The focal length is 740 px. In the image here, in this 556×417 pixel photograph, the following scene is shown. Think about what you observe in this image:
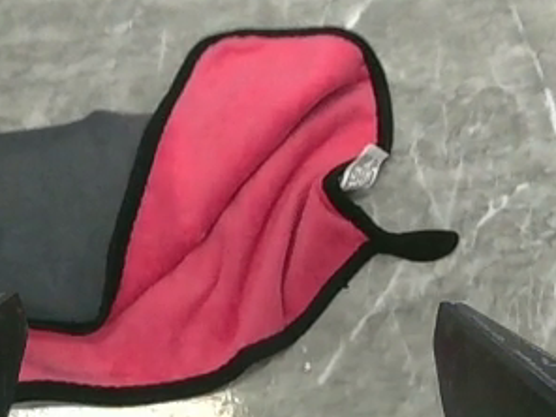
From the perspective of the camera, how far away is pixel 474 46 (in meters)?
0.461

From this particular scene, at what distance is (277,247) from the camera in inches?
15.44

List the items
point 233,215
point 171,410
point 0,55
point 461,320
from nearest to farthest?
point 461,320 → point 171,410 → point 233,215 → point 0,55

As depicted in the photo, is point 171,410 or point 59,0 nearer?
point 171,410

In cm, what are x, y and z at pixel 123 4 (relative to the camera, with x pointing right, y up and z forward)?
(-9.6, 12.5, 45.3)

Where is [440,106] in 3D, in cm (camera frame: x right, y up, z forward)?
(9.7, 6.1, 44.5)

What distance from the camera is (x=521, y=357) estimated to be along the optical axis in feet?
0.358

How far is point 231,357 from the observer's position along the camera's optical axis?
372 millimetres

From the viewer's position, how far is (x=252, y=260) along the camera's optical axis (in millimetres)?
393

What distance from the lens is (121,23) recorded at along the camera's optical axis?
1.472 ft

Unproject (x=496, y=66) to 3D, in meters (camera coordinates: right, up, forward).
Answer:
(0.134, 0.087, 0.458)

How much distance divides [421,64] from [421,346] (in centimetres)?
17.3

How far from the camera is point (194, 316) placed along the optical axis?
38.6 cm

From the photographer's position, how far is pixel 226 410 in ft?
1.234

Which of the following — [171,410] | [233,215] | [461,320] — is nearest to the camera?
[461,320]

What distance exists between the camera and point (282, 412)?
0.378 metres

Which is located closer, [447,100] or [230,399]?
[230,399]

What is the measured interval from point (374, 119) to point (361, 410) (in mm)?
166

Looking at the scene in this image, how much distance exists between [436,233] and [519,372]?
0.312 meters

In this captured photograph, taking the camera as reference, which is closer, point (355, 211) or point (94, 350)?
point (94, 350)

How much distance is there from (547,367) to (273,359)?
0.291m

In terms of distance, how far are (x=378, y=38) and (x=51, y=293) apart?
24.7cm

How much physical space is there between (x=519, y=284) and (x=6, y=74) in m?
0.319
